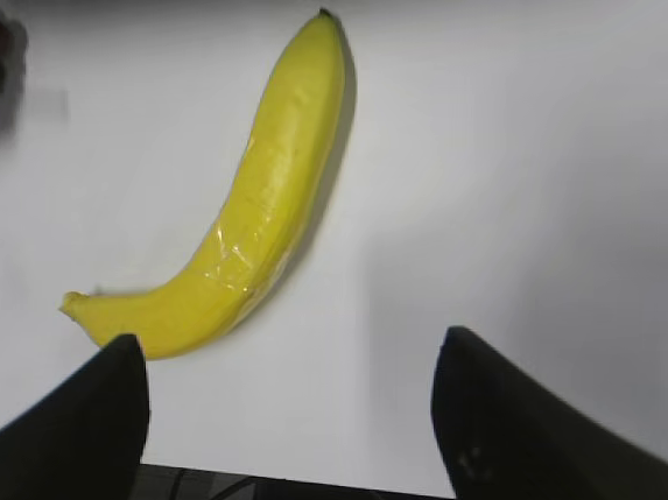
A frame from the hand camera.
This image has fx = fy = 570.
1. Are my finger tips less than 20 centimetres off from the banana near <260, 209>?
Yes
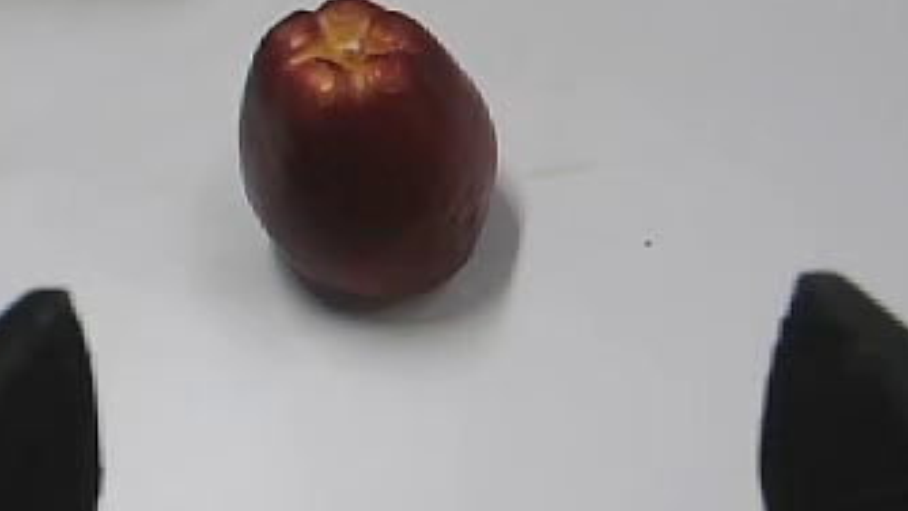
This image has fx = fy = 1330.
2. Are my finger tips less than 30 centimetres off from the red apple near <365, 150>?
Yes
